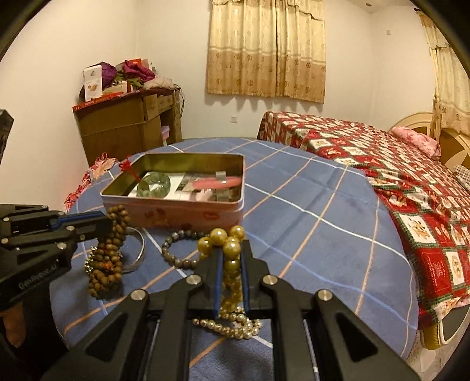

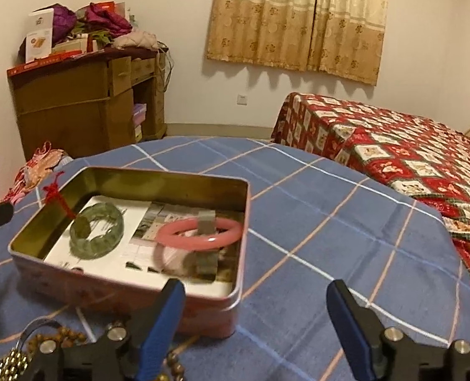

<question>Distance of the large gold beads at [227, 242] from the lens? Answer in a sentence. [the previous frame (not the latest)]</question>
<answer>The large gold beads at [227, 242] are at a depth of 10.1 centimeters.</answer>
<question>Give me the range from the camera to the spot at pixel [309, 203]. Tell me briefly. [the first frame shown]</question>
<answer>The spot at pixel [309, 203] sits 26.6 centimeters from the camera.</answer>
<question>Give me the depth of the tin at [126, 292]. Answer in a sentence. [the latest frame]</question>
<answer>Along the camera's viewing axis, the tin at [126, 292] is 14.1 centimeters out.</answer>
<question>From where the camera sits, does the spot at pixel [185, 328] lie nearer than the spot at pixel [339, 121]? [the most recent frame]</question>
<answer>yes</answer>
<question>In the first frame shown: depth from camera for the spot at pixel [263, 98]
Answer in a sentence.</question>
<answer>The camera is separated from the spot at pixel [263, 98] by 195.8 centimeters.</answer>
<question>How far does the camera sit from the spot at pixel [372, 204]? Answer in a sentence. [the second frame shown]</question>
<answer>Seen from the camera, the spot at pixel [372, 204] lies at a depth of 30.9 centimeters.</answer>
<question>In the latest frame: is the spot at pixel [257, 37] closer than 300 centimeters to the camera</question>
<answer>yes</answer>
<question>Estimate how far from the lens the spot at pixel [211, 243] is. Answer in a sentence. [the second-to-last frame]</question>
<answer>Along the camera's viewing axis, the spot at pixel [211, 243] is 10.6 centimeters out.</answer>
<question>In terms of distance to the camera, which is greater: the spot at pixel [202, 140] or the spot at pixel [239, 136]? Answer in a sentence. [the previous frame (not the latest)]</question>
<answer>In terms of distance to the camera, between the spot at pixel [202, 140] and the spot at pixel [239, 136] the larger belongs to the spot at pixel [239, 136].</answer>
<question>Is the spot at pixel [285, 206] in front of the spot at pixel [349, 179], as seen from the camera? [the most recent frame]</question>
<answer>yes</answer>
